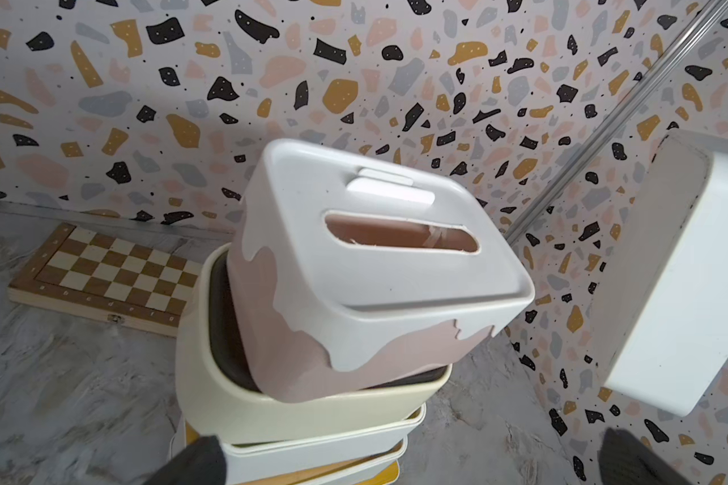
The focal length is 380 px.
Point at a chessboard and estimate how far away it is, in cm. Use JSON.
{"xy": [91, 275], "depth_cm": 53.8}
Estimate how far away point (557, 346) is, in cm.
98.5
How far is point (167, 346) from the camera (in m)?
0.560
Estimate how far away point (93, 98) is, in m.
0.529
